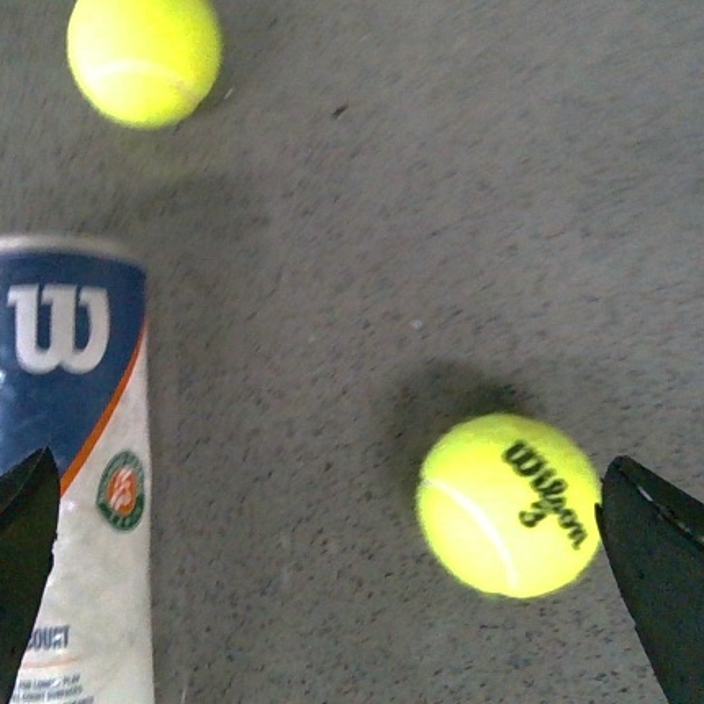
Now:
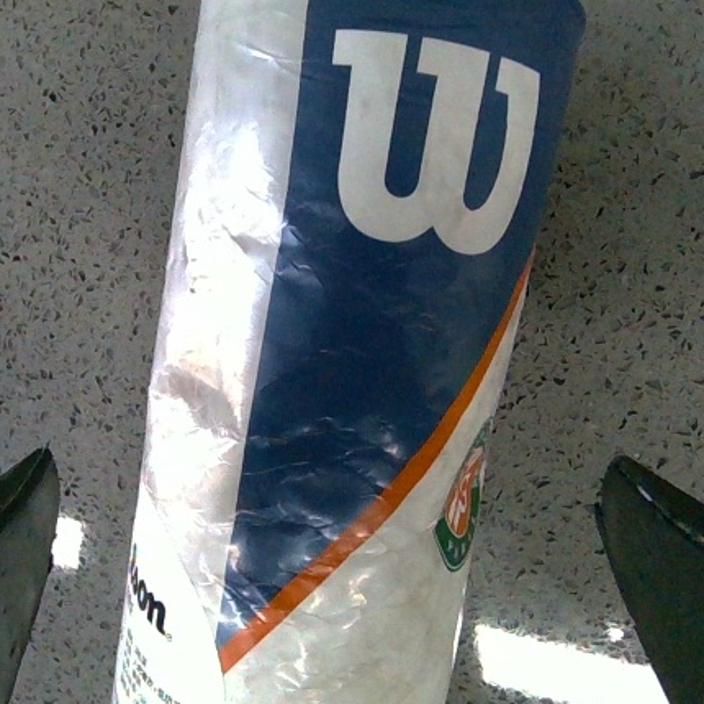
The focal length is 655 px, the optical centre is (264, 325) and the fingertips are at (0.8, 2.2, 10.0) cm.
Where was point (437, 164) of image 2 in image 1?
[59, 335]
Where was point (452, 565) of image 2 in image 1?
[120, 527]
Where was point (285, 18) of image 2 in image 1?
out of view
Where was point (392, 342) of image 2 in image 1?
[51, 416]
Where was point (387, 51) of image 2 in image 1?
[29, 294]
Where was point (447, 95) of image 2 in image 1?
[58, 306]
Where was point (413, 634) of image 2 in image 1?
[92, 560]
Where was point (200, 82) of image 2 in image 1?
out of view
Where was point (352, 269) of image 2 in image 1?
[27, 387]
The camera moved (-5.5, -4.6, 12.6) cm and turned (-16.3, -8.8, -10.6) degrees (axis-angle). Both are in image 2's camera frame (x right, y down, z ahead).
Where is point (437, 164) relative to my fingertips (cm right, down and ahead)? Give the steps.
Match in image 1: (59, 335)
Lens distortion: small
With the camera's turn undone = (59, 335) rotated by (16.3, 8.8, 10.6) degrees = (178, 118)
Parallax in x = 178 - 437 = -259 px
Pixels from centre = 178 - 264 = -86 px
Depth = (focal length * move right - pixels from centre * move ahead) / parallax = (655 * (-5.5) - (-86) * 12.6) / (-259) = (-3602.5 - (-1083.6)) / (-259) = -2518.9 / (-259) = 9.7 cm
Right of the camera = (x - centre x) * depth / focal length = (437 - 264) * 9.7 / 655 = 2.6 cm
Down from the camera = (y - centre y) * depth / focal length = (164 - 325) * 9.7 / 655 = -2.4 cm
From the fingertips = (right, down, depth) - fingertips = (2.6, -2.4, 9.7) - (0.8, 2.2, 10.0) = (1.8, -4.6, -0.3) cm
Between the fingers? no
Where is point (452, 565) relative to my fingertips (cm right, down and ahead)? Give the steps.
Match in image 1: (120, 527)
Lens distortion: small
With the camera's turn undone = (120, 527) rotated by (16.3, 8.8, 10.6) degrees = (211, 314)
Parallax in y = 314 - 565 = -251 px
Pixels from centre = 314 - 325 = -11 px
Depth = (focal length * move down - pixels from centre * move ahead) / parallax = (655 * (-4.6) - (-11) * 12.6) / (-251) = (-3013 - (-138.6)) / (-251) = -2874.4 / (-251) = 11.5 cm
Right of the camera = (x - centre x) * depth / focal length = (452 - 264) * 11.5 / 655 = 3.3 cm
Down from the camera = (y - centre y) * depth / focal length = (565 - 325) * 11.5 / 655 = 4.2 cm
From the fingertips = (right, down, depth) - fingertips = (3.3, 4.2, 11.5) - (0.8, 2.2, 10.0) = (2.5, 2.0, 1.5) cm
Between the fingers? no
